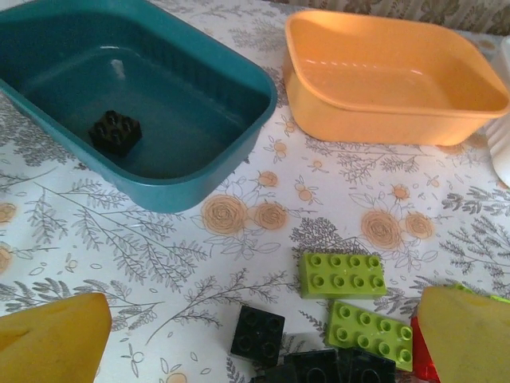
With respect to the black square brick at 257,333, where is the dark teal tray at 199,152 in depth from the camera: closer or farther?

Farther

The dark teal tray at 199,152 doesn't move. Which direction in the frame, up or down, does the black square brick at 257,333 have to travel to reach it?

Up

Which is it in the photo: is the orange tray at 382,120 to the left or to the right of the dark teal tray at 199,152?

Right

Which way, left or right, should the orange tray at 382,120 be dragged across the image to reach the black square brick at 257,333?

Left

